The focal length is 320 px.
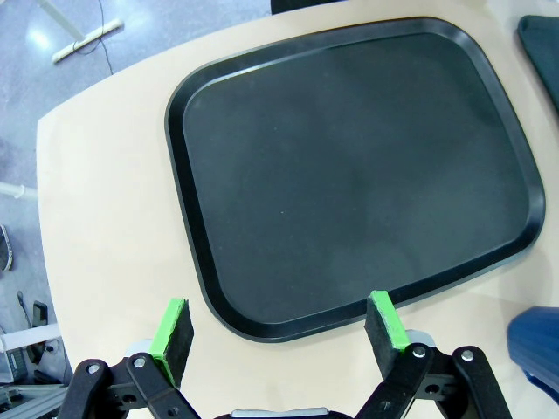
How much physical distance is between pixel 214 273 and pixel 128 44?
160.5cm

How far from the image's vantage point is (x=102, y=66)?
135.3 centimetres

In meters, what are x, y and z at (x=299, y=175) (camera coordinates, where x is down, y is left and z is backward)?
(-0.035, -0.018, -0.275)

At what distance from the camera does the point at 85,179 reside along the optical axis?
300mm

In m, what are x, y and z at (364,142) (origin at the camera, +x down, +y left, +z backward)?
(-0.065, -0.077, -0.273)

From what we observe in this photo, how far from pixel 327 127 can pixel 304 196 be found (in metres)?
0.067

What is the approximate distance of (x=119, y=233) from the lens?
28.8 centimetres

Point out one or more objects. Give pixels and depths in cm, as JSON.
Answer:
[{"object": "mug", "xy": [533, 345], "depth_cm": 19.3}]

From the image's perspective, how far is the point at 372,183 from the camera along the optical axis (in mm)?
268

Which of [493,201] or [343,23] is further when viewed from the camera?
[343,23]

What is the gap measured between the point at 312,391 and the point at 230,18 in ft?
5.048

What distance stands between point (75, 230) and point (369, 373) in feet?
1.084

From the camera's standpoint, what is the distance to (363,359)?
254 millimetres

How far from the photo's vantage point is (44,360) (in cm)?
121.2

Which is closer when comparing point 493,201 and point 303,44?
point 493,201

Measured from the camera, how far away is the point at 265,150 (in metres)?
0.280

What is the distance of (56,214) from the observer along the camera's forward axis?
0.299m
